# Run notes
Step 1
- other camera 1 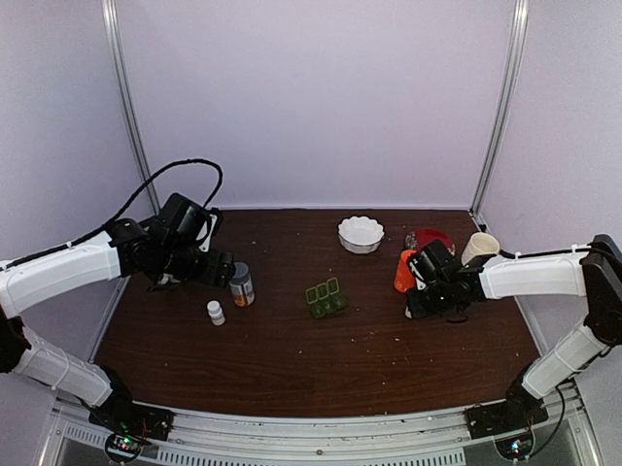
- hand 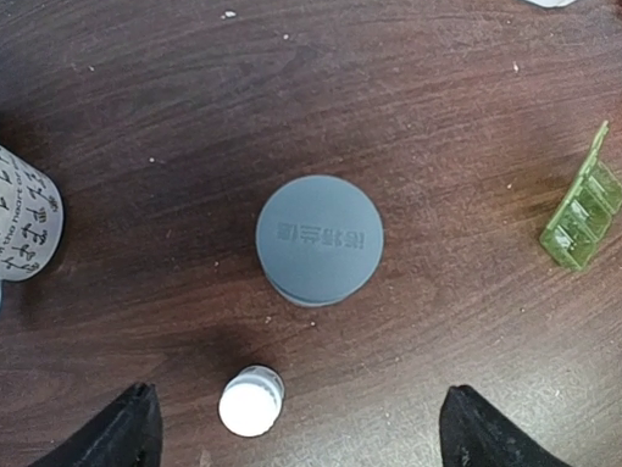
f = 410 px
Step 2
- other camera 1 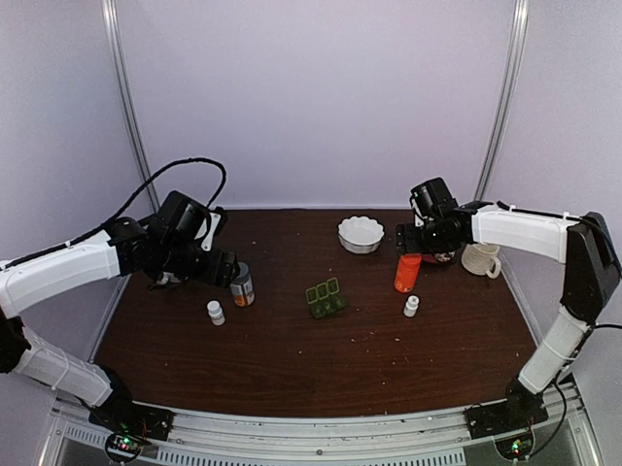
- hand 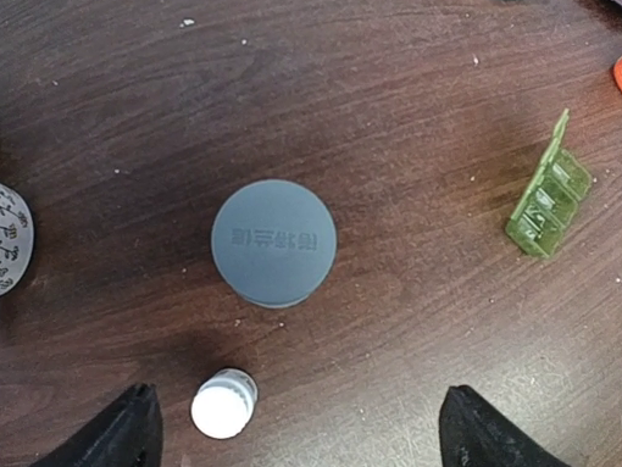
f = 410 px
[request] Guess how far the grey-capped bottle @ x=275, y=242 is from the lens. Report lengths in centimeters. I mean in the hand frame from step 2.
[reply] Its depth is about 16.5 centimetres.
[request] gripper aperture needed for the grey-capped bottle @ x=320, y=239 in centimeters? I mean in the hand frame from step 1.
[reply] Approximately 5.3 centimetres.
